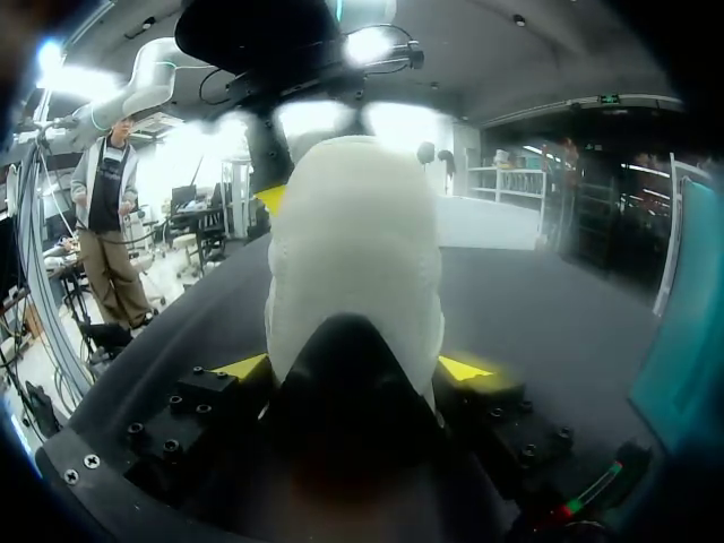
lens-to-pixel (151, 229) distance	328.5 centimeters.
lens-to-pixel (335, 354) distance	6.9 centimeters.
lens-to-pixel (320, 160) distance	7.7 centimeters.
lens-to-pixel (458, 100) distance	359.0 centimeters.
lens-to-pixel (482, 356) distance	14.4 centimeters.
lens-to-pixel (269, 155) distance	11.8 centimeters.
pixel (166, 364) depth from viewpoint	12.3 centimeters.
